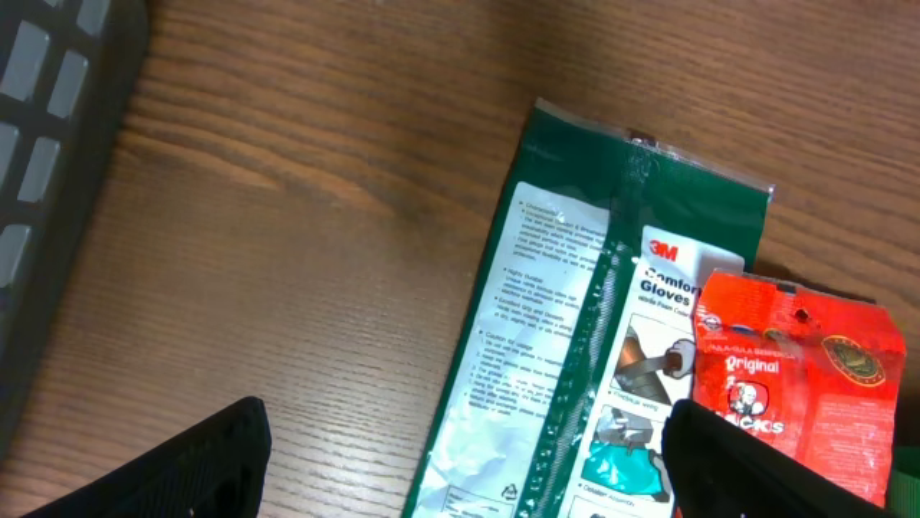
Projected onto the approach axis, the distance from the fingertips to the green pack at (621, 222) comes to 16 centimeters.
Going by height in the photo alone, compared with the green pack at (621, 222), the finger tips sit lower.
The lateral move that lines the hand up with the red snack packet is 17 centimeters right.
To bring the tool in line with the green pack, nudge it right.
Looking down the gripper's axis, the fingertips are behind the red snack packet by 11 centimeters.
